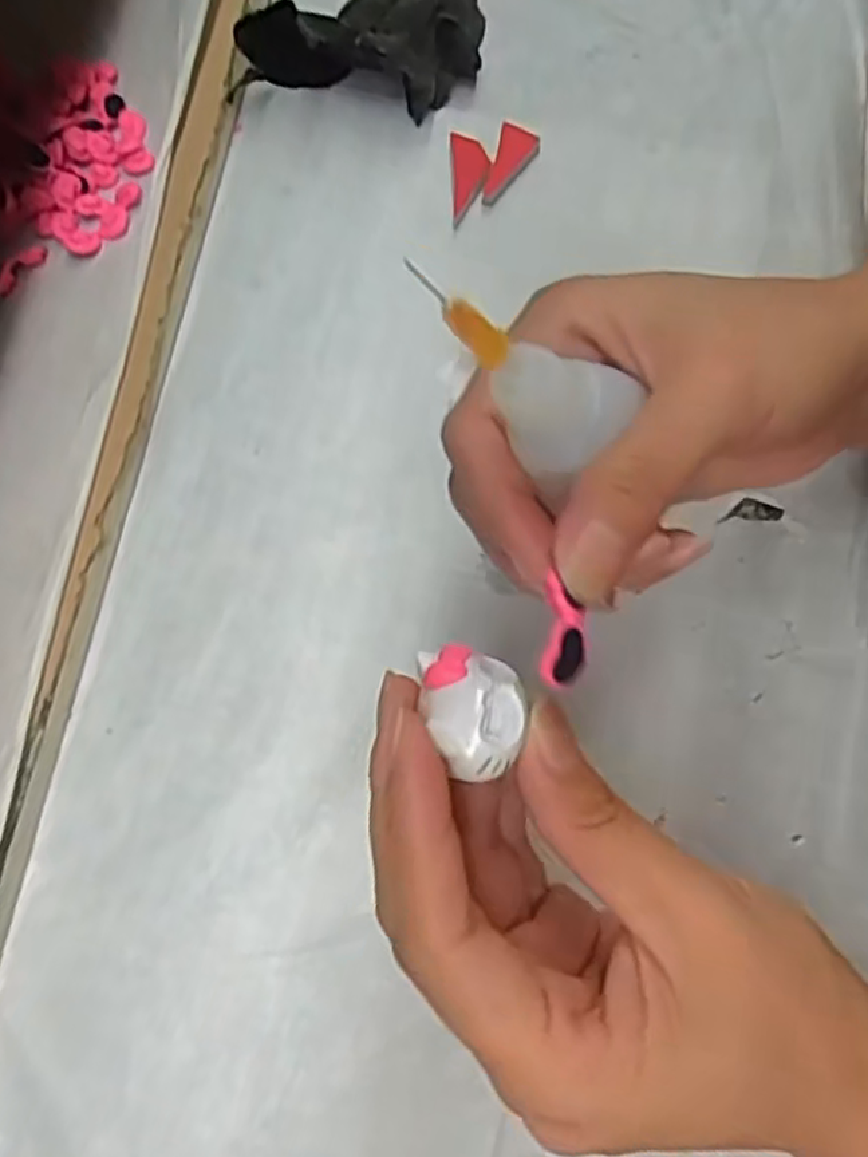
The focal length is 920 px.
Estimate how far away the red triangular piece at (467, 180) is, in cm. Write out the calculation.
Edge pixels: (453, 131), (457, 227)
Physical size ≈ 3.5 cm
Size in pixels = √((457 - 453)² + (227 - 131)²) = 96 px
Depth = focal length × physical size / size in pixels = 920 × 3.5 / 96 = 33.5 cm
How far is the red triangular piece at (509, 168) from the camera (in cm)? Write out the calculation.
Edge pixels: (516, 124), (490, 206)
Physical size ≈ 3.2 cm
Size in pixels = √((516 - 490)² + (206 - 124)²) = 86 px
Depth = focal length × physical size / size in pixels = 920 × 3.2 / 86 = 34.2 cm
